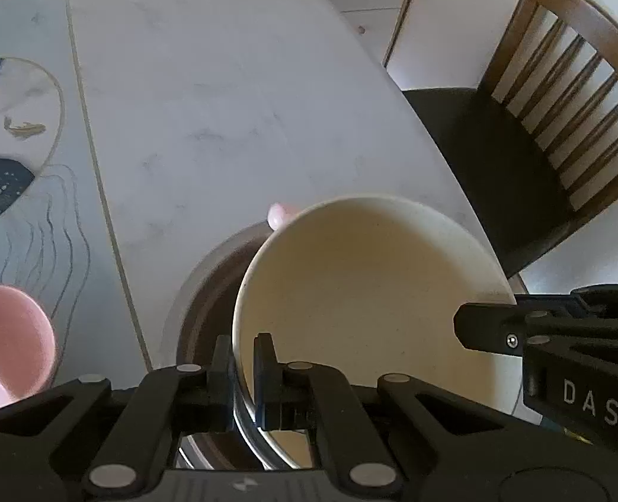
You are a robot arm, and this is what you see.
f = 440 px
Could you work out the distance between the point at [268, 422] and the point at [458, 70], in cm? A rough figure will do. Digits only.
125
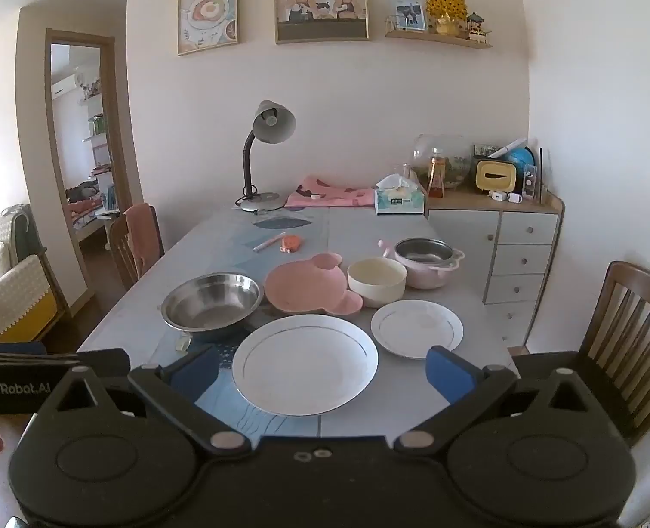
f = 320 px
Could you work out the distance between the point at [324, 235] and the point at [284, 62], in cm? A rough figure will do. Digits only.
80
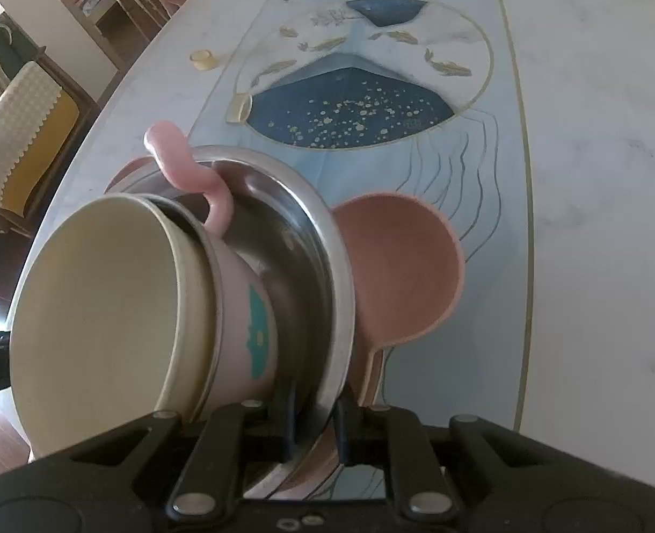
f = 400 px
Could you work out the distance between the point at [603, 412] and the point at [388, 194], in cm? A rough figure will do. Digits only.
17
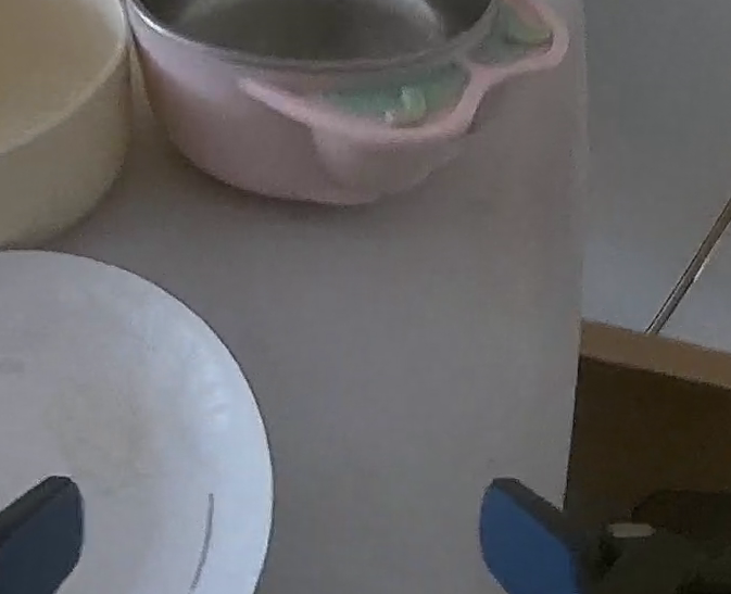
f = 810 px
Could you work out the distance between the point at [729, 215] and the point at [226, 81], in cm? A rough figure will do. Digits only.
82
